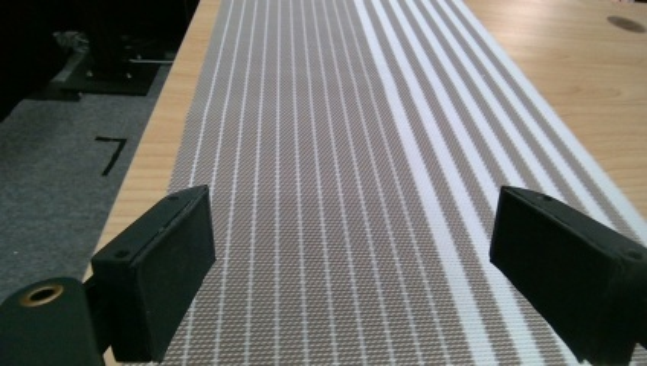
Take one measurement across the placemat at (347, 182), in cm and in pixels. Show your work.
Real size ≈ 29.8 cm
Edges: (173, 182), (611, 182)
Size in pixels = 611 - 173 = 438 px
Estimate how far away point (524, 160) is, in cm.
24.1
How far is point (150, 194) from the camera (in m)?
0.19
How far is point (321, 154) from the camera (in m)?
0.22
